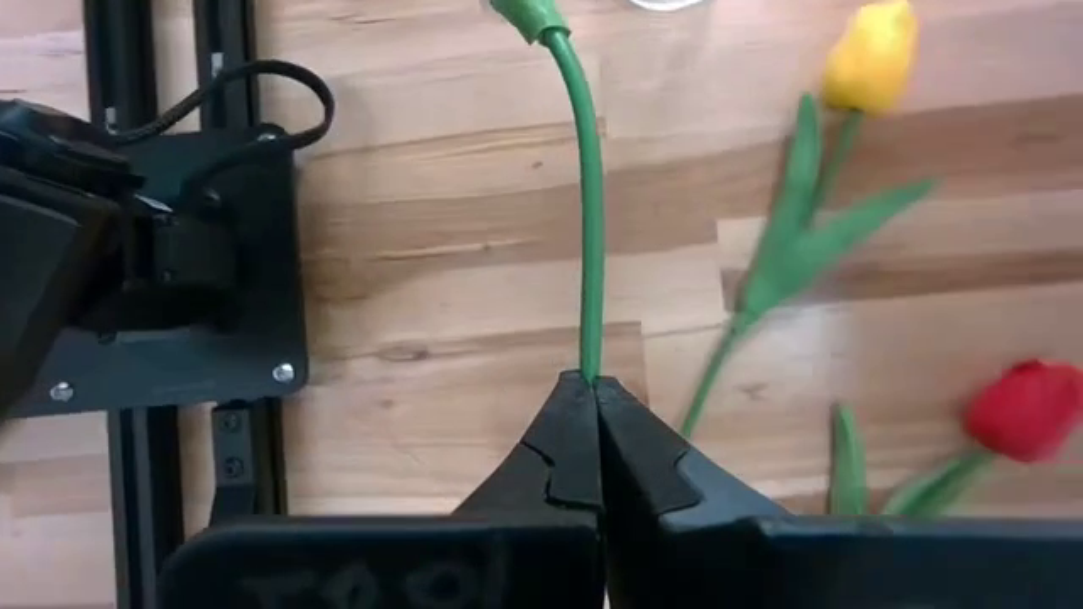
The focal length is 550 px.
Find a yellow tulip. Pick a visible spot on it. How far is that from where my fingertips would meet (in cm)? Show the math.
Where the fingertips would meet: at (595, 404), depth ≈ 11.0 cm
Yellow tulip: at (870, 58), depth ≈ 22.7 cm
Ahead = object depth − fingertip depth = 22.7 − 11.0 = 11.7 cm
Right of the fingertips ≈ 12.6 cm
Down from the fingertips ≈ -12.4 cm
Distance = √(ahead² + right² + down²) = √(11.7² + 12.6² + (-12.4)²) = 21.2 cm
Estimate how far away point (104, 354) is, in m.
0.25
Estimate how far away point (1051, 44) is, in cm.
25.6
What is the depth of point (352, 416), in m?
0.27
